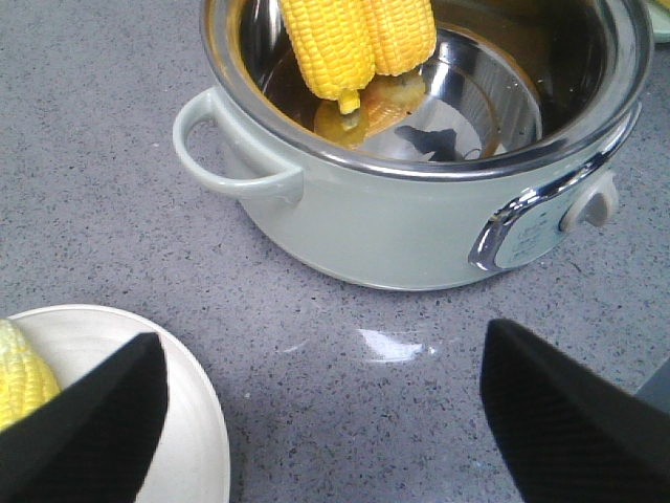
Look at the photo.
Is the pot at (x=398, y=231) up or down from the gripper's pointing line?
down

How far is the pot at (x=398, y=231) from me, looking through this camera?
25.7 cm

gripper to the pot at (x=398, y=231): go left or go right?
right

